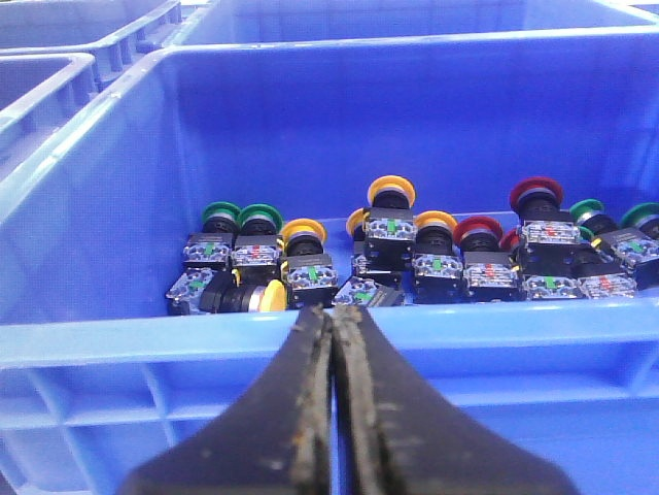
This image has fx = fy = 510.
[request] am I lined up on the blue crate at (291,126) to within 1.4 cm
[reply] No.
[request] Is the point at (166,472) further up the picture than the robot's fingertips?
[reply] No.
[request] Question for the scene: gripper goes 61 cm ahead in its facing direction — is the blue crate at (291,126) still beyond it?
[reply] No.
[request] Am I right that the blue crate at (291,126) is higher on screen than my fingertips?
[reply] Yes.
